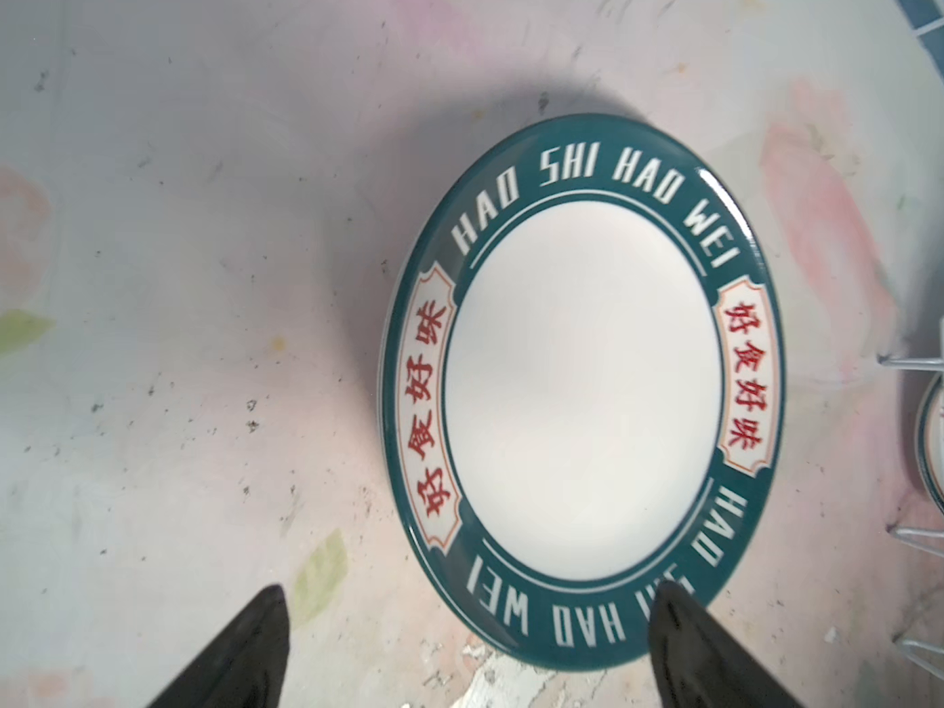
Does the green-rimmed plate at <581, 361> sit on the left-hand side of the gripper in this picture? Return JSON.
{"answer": false}
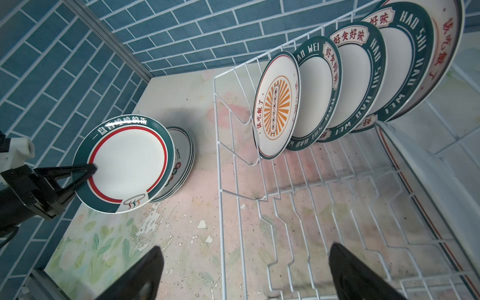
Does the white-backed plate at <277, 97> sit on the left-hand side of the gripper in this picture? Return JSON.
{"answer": false}
